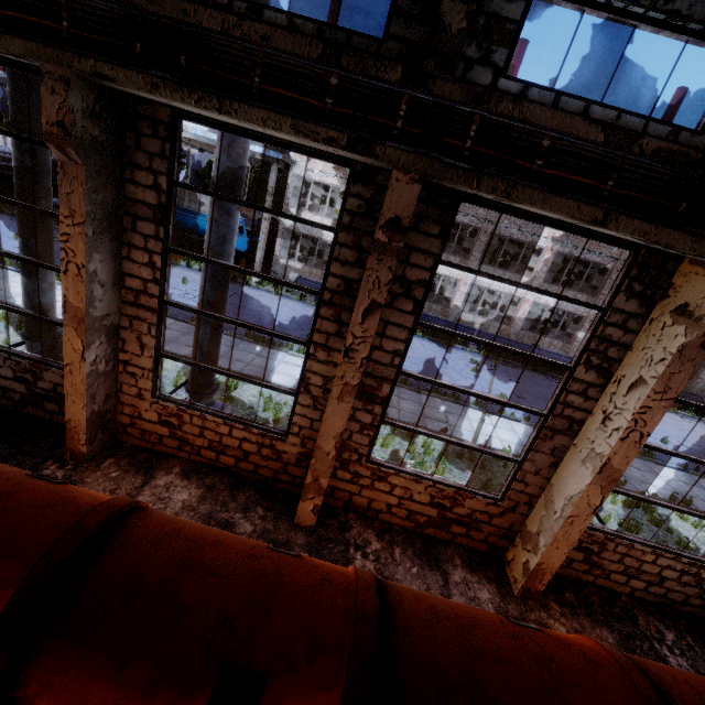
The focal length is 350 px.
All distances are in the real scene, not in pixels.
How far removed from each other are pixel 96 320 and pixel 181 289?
560 inches

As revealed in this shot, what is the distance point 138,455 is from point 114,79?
6.45 meters

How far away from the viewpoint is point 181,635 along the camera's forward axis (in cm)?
314

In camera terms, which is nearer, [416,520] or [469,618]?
[469,618]

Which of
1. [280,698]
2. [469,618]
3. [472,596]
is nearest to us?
[280,698]

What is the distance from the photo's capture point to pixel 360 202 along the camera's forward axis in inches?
216

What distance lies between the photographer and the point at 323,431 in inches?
237

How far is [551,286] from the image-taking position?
24.0 metres

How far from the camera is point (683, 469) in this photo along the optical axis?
15219 mm

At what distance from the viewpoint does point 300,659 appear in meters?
3.18

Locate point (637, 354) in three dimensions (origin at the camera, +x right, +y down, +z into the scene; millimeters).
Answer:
(4528, 26, 5605)

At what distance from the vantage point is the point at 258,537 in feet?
20.8

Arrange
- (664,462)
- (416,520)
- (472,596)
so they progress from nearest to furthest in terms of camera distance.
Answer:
(472,596)
(416,520)
(664,462)

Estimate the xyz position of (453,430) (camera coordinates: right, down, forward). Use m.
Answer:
(3.74, 2.88, 13.08)

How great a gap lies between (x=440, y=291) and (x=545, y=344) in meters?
12.3

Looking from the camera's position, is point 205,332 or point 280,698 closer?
point 280,698

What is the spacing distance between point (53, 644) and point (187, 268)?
2368cm

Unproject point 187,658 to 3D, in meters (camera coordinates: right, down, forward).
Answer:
(-1.43, 2.66, 3.06)

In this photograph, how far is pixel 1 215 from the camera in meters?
23.1

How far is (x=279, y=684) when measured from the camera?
10.0 ft

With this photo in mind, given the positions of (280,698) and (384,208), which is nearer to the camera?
(280,698)

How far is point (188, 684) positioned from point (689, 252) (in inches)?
278

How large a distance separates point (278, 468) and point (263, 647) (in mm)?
4277
